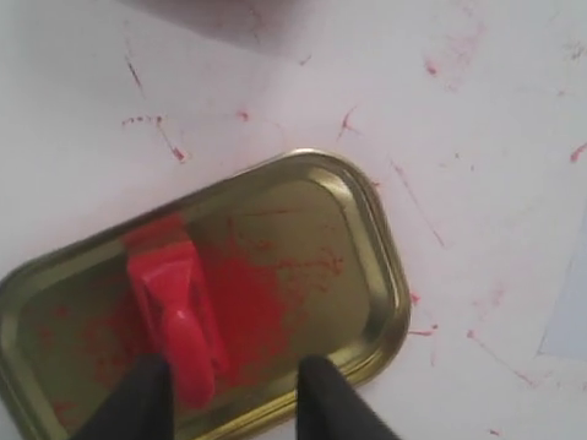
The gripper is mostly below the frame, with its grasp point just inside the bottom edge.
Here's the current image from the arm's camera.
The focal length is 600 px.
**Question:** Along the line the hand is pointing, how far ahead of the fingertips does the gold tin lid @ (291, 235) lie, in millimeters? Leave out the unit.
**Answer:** 99

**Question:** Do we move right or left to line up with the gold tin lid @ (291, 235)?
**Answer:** right

